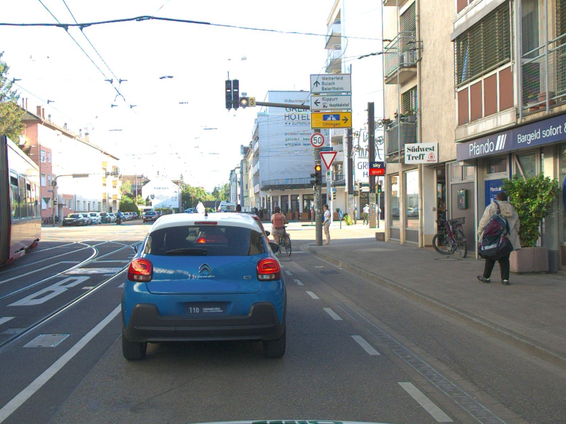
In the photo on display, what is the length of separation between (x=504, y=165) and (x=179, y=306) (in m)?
11.9

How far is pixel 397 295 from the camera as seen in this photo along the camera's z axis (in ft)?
33.7

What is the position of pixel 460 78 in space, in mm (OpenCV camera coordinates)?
(4535, -3249, 14747)

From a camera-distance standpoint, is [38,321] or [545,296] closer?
[38,321]

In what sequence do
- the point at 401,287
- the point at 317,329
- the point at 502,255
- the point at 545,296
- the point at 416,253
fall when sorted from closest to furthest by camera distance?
1. the point at 317,329
2. the point at 545,296
3. the point at 502,255
4. the point at 401,287
5. the point at 416,253

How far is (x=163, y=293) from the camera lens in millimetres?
5467

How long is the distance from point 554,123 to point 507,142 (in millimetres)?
1861

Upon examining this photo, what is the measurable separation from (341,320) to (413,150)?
1091 cm

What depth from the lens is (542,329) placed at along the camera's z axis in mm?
6744

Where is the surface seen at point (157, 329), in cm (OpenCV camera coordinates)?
(-118, 105, 535)

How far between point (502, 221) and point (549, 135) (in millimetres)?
2249

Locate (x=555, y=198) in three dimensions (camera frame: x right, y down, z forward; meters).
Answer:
(5.49, -0.26, 11.68)

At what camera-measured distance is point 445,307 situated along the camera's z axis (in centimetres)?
863

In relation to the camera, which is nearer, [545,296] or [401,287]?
[545,296]

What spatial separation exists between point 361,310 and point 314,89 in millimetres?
15446

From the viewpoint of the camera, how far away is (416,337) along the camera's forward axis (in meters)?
7.10

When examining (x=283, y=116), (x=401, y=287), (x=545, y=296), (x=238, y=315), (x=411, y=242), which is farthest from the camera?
(x=283, y=116)

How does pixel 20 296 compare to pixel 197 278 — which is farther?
pixel 20 296

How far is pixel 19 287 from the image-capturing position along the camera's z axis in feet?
38.0

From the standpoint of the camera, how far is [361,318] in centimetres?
841

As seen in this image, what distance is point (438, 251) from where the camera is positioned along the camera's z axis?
17.2m

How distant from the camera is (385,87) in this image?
76.5 feet

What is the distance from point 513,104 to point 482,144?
1.78 m
